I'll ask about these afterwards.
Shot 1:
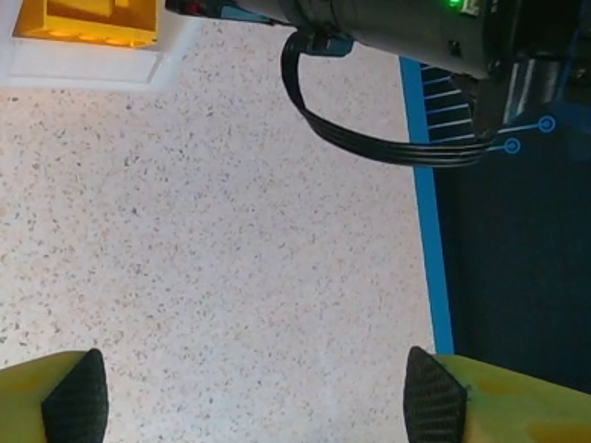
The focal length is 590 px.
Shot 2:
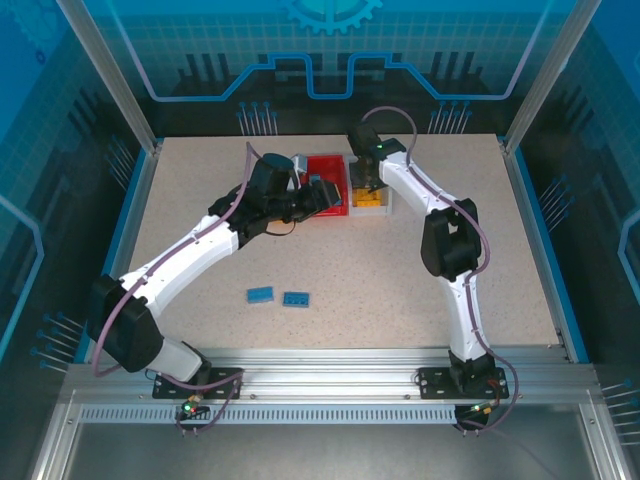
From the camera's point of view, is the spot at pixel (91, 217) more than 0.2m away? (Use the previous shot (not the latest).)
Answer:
yes
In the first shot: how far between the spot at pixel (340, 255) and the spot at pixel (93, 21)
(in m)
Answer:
0.328m
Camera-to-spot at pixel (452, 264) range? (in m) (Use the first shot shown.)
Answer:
0.735m
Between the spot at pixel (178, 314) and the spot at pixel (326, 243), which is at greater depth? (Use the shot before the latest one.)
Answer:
the spot at pixel (326, 243)
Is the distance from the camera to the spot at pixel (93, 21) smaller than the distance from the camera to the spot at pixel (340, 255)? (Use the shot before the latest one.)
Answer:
yes
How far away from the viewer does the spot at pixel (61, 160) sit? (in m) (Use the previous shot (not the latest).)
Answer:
0.335m
